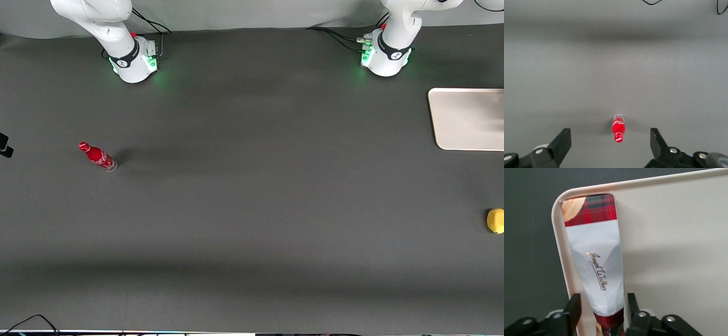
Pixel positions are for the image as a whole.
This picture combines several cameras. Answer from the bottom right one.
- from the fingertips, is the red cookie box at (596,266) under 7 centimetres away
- Yes.
